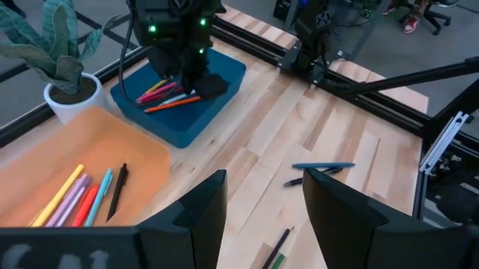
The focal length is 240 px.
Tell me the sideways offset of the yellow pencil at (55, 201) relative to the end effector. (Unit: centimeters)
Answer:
31.6 cm left
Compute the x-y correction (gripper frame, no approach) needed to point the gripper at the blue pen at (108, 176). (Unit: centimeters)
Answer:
24.9 cm left and 15.8 cm down
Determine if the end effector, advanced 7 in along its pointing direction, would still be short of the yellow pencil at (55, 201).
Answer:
yes
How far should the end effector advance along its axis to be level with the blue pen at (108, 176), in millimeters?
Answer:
approximately 282 mm
